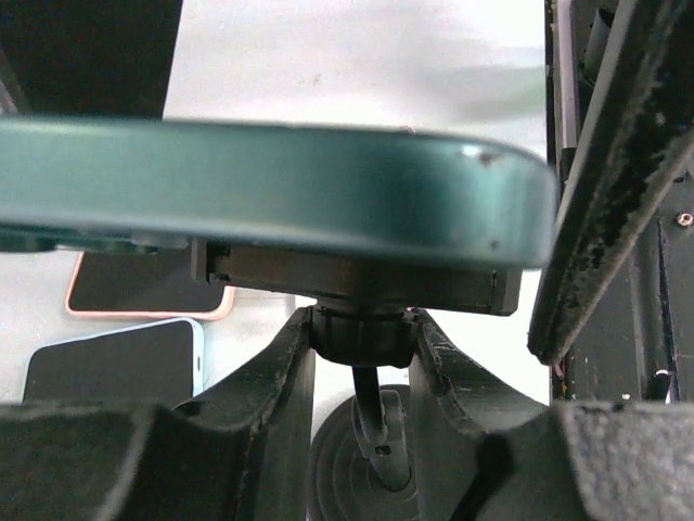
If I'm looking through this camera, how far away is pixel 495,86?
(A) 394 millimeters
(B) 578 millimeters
A

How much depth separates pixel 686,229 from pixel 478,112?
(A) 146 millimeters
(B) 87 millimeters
B

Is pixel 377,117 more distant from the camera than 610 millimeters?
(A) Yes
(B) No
B

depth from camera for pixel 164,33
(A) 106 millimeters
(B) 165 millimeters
A

